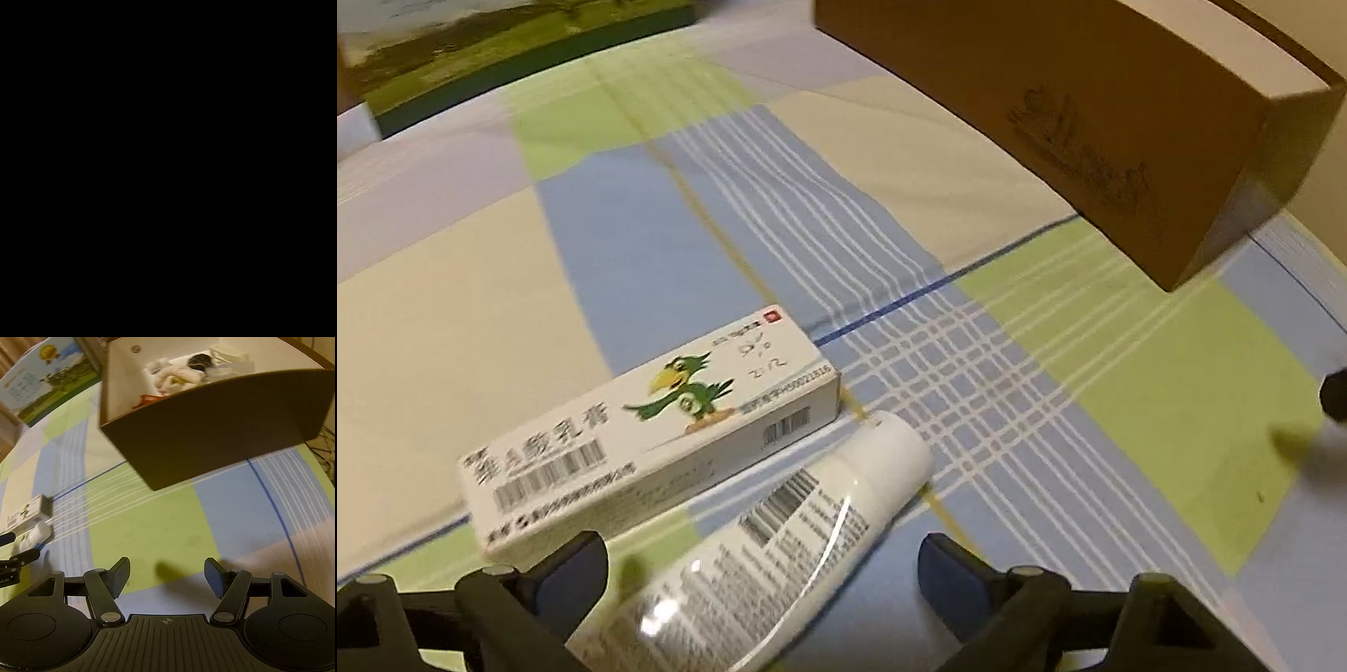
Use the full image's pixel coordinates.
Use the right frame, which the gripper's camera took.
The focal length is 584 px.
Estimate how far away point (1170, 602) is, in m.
0.075
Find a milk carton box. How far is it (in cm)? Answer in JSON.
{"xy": [507, 7], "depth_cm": 31.7}
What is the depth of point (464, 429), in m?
0.204
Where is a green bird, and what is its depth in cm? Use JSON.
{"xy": [686, 399], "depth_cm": 18.2}
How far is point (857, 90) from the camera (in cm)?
33.4
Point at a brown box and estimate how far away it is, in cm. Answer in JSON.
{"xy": [1077, 86], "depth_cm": 22.6}
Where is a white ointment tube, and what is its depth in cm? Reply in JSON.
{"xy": [772, 553], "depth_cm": 16.2}
